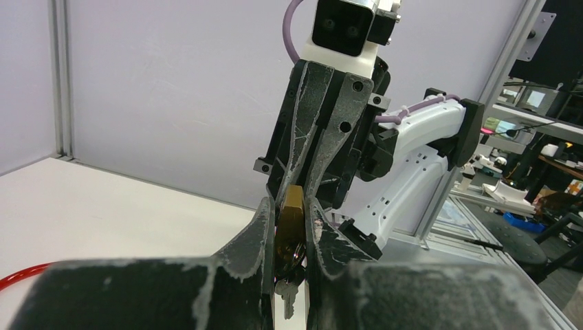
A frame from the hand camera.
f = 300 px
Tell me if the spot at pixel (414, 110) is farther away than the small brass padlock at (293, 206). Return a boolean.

true

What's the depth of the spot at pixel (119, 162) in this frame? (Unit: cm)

83.1cm

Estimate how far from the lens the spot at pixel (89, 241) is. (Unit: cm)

52.9cm

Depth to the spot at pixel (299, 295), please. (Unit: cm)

53.4cm

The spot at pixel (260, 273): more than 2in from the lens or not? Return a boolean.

true

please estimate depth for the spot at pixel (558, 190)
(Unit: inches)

120.5in

